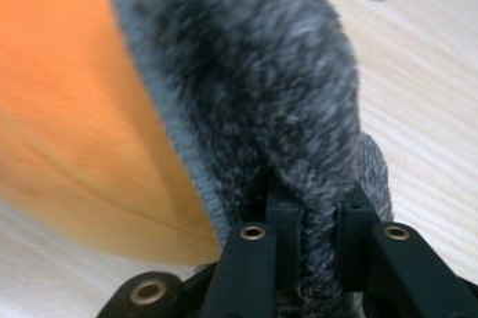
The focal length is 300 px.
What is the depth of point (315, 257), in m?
0.082
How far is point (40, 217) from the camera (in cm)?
15.1
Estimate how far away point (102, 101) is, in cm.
18.2
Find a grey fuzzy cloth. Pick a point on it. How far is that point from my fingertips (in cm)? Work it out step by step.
Where the fingertips would meet: pixel (305, 183), depth ≈ 11.2 cm
Grey fuzzy cloth: pixel (246, 62), depth ≈ 7.6 cm
Forward = object depth - fingertip depth = 7.6 - 11.2 = -3.6 cm
Right of the fingertips ≈ -1.8 cm
Down from the fingertips ≈ -3.3 cm
Straight-line distance = √(forward² + right² + down²) = √((-3.6)² + (-1.8)² + (-3.3)²) = 5.2 cm
